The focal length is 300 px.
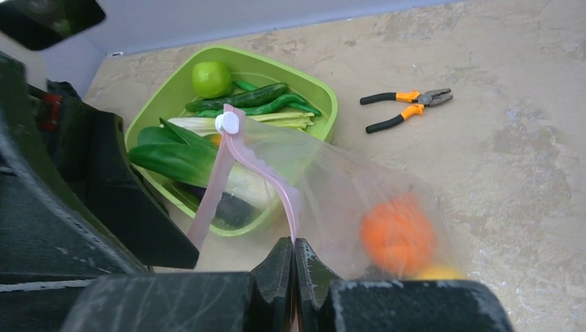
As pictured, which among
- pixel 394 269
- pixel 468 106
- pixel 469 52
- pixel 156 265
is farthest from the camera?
pixel 469 52

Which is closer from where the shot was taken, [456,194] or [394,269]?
[394,269]

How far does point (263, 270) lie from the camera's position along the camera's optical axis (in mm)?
94

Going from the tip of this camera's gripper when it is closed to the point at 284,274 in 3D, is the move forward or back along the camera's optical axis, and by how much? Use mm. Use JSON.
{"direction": "back", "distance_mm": 55}

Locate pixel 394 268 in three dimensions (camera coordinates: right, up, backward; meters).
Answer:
(0.102, -0.105, -0.318)

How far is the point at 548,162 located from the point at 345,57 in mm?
366

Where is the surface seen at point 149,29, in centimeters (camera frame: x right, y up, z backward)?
(-37.6, 35.4, -75.1)

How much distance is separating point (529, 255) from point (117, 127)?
45.3 cm

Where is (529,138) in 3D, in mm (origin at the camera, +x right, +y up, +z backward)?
(324, 43, -414)

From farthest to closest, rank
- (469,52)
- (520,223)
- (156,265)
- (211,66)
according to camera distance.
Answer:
(211,66) > (469,52) > (520,223) > (156,265)

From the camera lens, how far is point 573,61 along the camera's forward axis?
44.1cm

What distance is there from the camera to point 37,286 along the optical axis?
10.7 cm

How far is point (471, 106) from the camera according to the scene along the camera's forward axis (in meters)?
0.46

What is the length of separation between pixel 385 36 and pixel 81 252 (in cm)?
59.4

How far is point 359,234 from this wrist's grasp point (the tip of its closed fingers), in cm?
19.1

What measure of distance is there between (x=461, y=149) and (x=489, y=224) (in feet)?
0.37

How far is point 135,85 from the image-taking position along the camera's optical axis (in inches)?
29.21

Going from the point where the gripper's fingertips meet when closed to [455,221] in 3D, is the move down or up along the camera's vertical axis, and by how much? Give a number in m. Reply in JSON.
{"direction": "down", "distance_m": 0.033}

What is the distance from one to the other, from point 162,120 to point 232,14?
34.5cm

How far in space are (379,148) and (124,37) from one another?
74.2cm

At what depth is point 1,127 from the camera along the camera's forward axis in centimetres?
9.4

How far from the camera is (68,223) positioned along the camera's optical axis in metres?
0.11

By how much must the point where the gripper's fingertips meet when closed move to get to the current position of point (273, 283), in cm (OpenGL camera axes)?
(-0.5, 0.5, 6.4)

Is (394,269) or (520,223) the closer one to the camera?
(394,269)

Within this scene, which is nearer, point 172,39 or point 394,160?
point 394,160

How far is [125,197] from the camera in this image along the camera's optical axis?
0.20m

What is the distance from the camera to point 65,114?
6.36 inches
